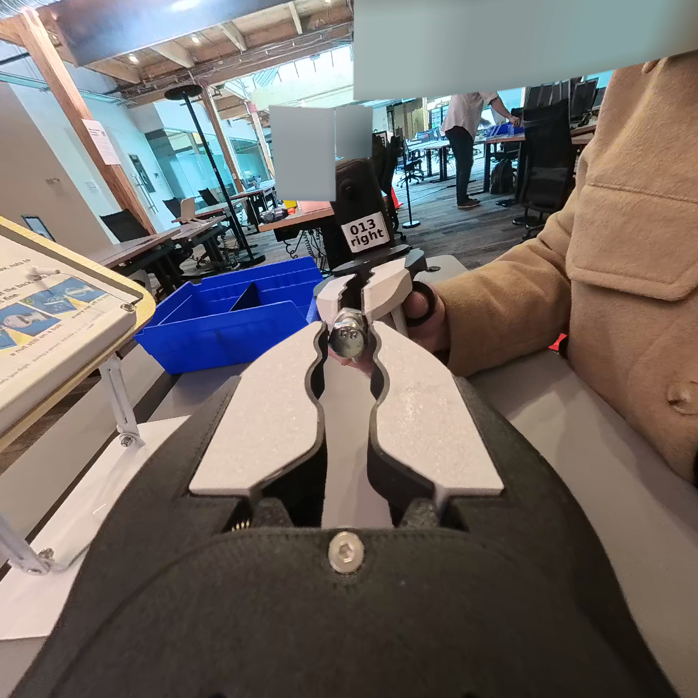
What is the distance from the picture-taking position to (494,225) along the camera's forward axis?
3.223 m

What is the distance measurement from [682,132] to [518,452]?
0.293m

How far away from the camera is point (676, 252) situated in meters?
0.207

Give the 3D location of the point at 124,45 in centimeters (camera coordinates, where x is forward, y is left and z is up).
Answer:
(317.4, 242.9, 328.9)

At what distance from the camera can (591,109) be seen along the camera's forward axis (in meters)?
2.776

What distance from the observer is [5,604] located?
256 mm

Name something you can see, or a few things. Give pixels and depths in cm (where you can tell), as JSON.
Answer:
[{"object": "steel bolt", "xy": [347, 340], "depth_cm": 13.5}, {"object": "blue divided bin", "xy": [226, 325], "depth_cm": 44.9}, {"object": "grey table", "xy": [566, 472]}, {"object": "instruction board", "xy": [56, 321], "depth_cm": 26.8}]

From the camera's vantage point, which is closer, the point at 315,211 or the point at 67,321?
the point at 67,321

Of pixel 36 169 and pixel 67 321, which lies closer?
pixel 67 321

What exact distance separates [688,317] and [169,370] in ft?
2.107

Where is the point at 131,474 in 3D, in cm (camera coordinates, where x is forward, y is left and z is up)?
(33.9, 25.2, -14.5)

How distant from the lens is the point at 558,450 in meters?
0.267

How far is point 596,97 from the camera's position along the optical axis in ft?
10.759

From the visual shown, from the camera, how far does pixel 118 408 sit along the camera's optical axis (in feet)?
1.129

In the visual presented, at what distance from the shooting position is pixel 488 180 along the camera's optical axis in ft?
14.622

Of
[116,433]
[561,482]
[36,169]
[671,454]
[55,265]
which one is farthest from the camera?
[36,169]

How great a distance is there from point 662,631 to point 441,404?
22.9cm

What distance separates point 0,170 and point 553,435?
26.717 ft
